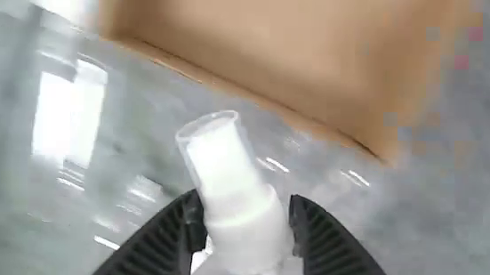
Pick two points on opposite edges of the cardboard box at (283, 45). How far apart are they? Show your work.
Physical span ≈ 19.0 cm
Endpoints: (123, 45), (452, 45)
Apparent span = 452 - 123 = 329 px
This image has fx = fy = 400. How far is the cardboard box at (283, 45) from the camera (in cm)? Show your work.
Depth = focal length * physical span / apparent span = 400 * 19.0 / 329 = 23.1 cm
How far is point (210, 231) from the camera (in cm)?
12.2
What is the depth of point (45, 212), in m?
0.254
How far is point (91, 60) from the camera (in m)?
0.232
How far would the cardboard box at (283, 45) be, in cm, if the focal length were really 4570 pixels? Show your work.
Depth = focal length * physical span / apparent span = 4570 * 19.0 / 329 = 263.9 cm
